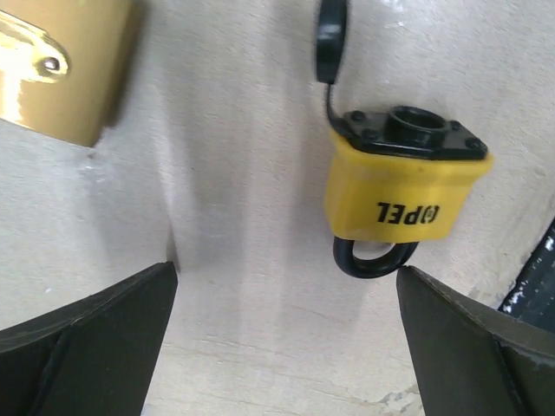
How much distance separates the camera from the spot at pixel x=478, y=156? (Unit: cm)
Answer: About 11.2 cm.
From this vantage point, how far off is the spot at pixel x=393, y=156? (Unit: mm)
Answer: It's about 106 mm away.
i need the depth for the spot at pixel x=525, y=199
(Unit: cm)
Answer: Maybe 14.7 cm.
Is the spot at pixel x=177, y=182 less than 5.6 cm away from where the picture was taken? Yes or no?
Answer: no
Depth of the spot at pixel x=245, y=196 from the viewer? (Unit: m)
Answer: About 0.141 m.
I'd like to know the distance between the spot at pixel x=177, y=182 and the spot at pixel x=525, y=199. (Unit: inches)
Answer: It's about 5.5 in.
